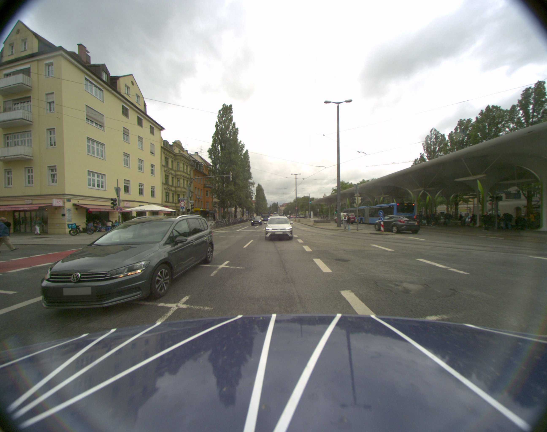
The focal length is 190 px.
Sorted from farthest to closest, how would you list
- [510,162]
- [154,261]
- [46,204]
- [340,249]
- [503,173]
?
[503,173] > [46,204] > [510,162] > [340,249] > [154,261]

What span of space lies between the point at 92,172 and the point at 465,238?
3603 centimetres

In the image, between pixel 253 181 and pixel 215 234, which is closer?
pixel 215 234

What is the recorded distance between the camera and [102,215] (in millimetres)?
28228

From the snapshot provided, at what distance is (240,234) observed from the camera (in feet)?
59.7

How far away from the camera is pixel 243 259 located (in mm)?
7545

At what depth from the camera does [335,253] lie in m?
8.65

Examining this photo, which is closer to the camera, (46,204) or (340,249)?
(340,249)

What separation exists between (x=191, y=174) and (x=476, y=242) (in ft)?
163

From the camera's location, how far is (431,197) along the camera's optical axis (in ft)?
112

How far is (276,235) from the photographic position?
40.3ft

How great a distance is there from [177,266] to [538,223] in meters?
29.5

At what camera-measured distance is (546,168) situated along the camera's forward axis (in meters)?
16.1

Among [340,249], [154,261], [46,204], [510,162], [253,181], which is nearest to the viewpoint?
[154,261]

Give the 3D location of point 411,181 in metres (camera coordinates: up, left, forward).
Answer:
(5.06, -19.07, 26.71)

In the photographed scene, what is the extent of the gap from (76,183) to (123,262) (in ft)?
79.8

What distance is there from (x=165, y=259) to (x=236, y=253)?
4.89 meters

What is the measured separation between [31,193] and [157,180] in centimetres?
1507

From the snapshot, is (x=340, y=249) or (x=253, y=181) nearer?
(x=340, y=249)

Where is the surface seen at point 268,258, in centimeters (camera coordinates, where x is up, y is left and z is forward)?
(-160, 25, 757)

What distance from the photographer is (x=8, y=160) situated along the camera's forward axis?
19415 mm

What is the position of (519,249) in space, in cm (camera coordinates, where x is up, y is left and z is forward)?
(-157, -1250, 981)

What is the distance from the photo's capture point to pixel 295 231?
20.5 meters
